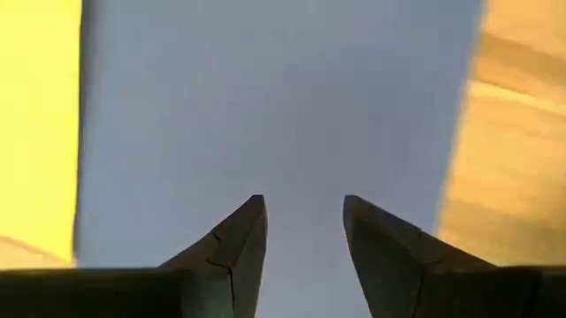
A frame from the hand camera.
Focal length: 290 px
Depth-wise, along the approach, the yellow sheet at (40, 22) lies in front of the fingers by 7.7 centimeters.
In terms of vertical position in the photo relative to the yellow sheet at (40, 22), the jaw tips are further down.
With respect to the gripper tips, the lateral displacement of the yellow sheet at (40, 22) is 14.3 centimeters left.
